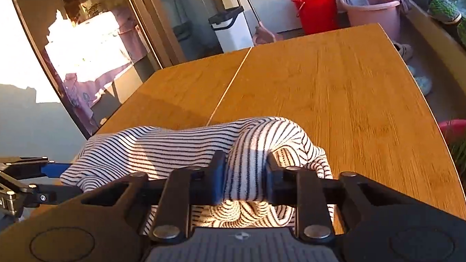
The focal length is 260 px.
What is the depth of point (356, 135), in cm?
22.6
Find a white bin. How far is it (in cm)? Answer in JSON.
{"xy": [230, 26], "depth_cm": 161.9}
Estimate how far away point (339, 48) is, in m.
0.396
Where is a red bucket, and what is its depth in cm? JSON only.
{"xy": [316, 5], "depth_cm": 158.4}
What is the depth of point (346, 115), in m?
0.257
